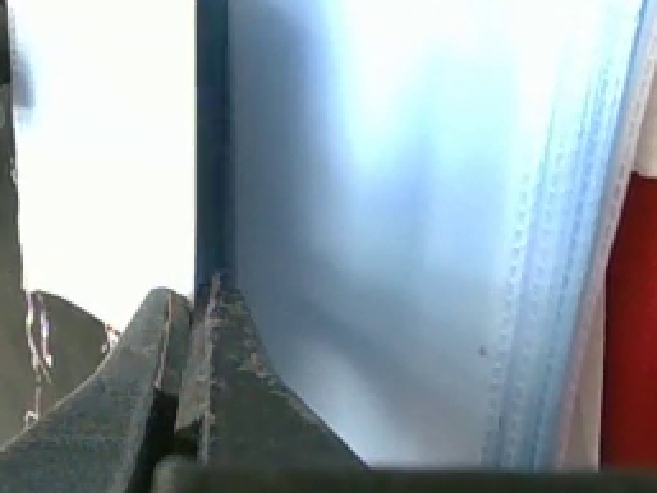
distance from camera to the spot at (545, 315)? Around 126 millimetres.
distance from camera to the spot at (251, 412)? Around 96 millimetres.
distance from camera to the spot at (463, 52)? Around 127 millimetres.
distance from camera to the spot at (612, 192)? Around 117 millimetres.
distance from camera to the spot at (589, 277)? Around 121 millimetres.
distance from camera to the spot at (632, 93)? Around 112 millimetres.
